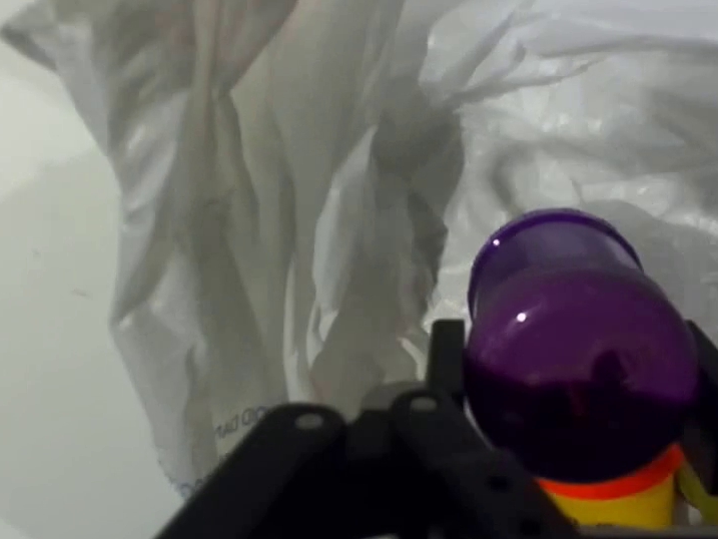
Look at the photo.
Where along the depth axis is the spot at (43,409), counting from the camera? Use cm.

31.5cm

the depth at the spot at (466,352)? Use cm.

14.4cm

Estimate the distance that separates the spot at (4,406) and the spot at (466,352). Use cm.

24.6cm

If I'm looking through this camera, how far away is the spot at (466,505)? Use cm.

9.1cm

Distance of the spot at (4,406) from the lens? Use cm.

32.0cm

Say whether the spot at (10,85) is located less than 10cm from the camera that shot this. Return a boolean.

false

